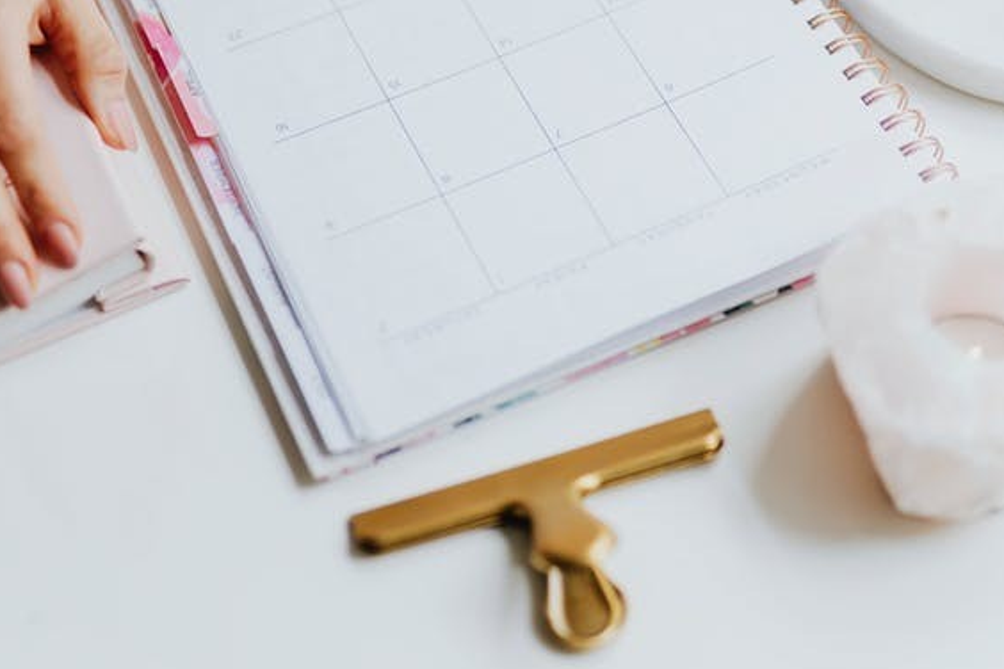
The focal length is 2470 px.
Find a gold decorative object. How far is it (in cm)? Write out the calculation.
Location: (552, 518)
Endpoints: (364, 550), (720, 447)
Size in the image = √((720 - 364)² + (550 - 447)²) = 371 px
Physical size ≈ 14.0 cm
Distance = focal length · physical size / size in the image = 2470 · 14.0 / 371 = 93.2 cm
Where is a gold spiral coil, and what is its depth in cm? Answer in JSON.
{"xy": [880, 82], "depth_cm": 104.5}
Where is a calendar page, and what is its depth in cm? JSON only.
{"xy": [499, 66], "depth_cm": 103.6}
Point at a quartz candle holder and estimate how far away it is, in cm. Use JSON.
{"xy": [981, 340], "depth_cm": 94.8}
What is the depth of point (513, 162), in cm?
100.7
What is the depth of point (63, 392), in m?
0.972
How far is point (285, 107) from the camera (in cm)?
102.5
